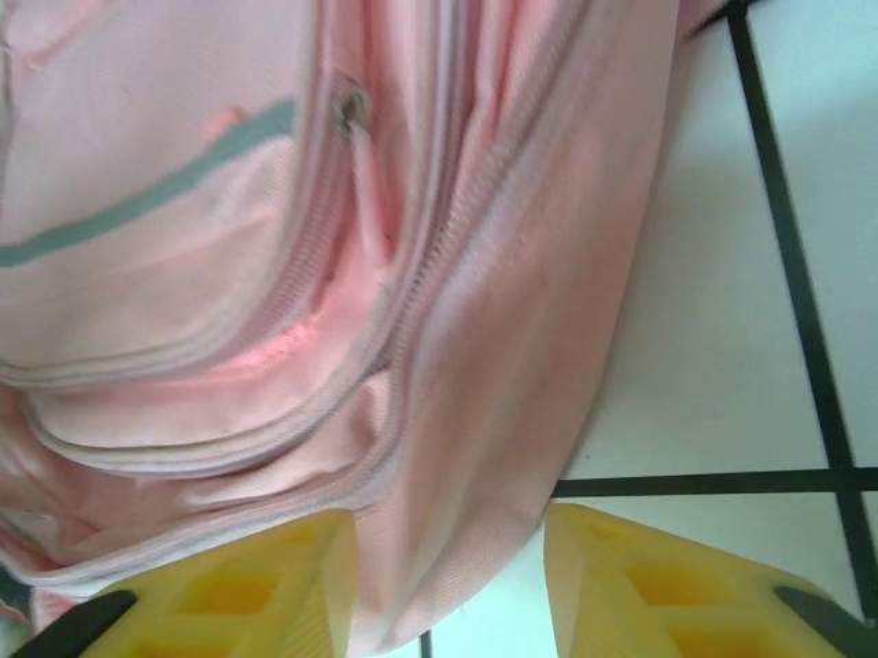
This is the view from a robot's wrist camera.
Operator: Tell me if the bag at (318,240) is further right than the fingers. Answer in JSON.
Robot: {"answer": false}
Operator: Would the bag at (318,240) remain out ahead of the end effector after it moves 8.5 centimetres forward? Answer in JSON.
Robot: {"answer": false}
